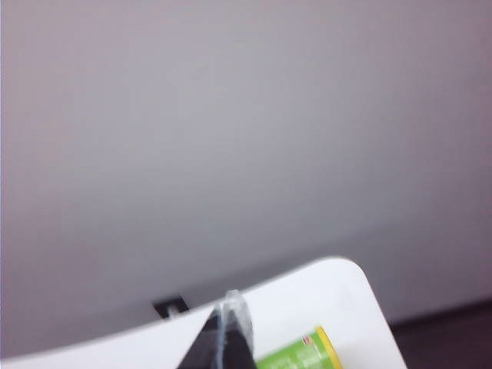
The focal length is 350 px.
Determine the vertical component, in the gripper camera image, of the can's offset from the gripper's pointing line. Reply in plain English. The gripper's vertical error to the can, expressed in its own frame, is 232 millimeters down.
Lateral offset direction of the can relative to the TCP: left or right? Reply in plain English. To bring the tool in line with the can, nudge it right.
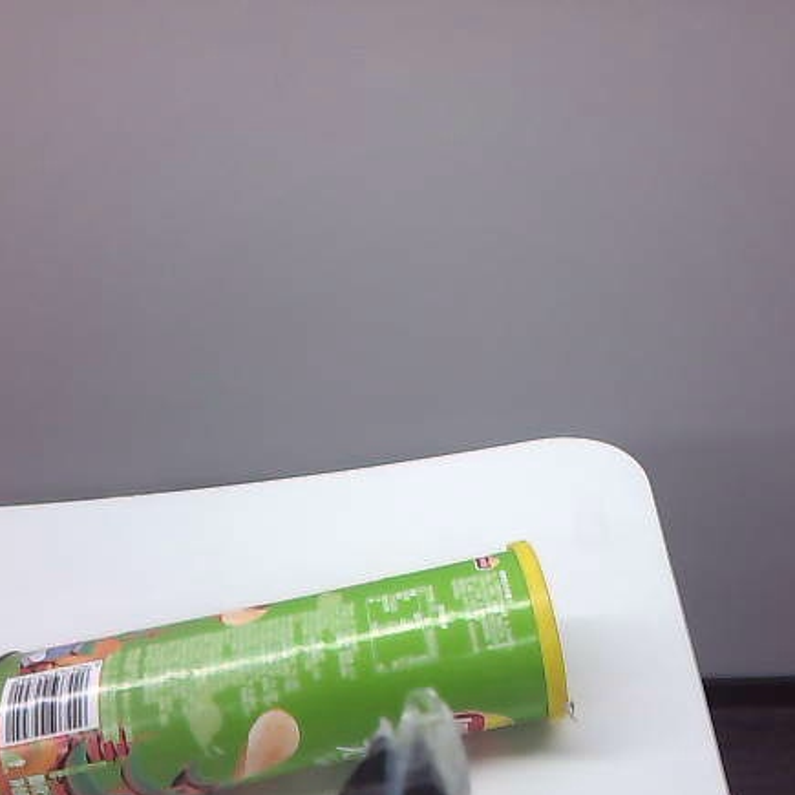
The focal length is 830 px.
Lateral offset direction of the can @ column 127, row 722 relative to the TCP: left or right? Reply in plain English. To bring the tool in line with the can, nudge it left.
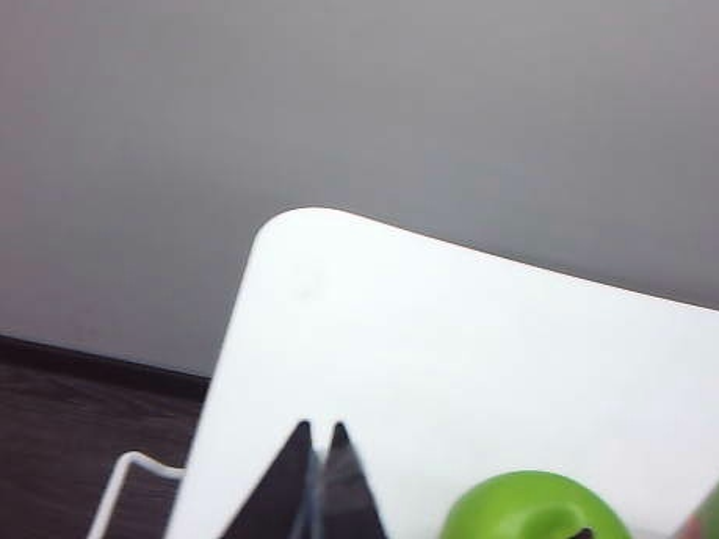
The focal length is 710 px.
Lateral offset direction of the apple relative to the TCP: left or right? Reply in plain English. To bring the tool in line with the apple, nudge it right.
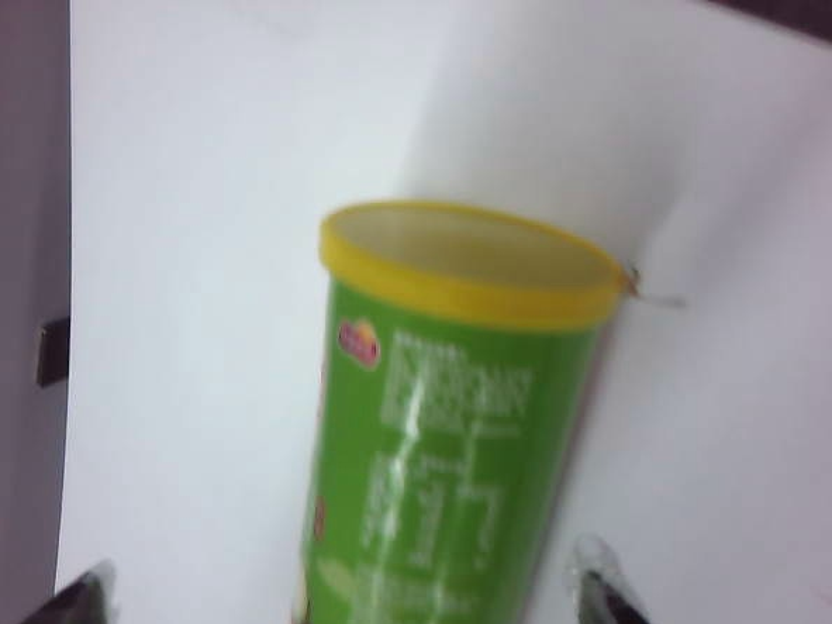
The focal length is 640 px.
Lateral offset direction of the yellow lid relative to the TCP: left or right? Reply in plain English. To bring the tool in line with the yellow lid, nudge it right.
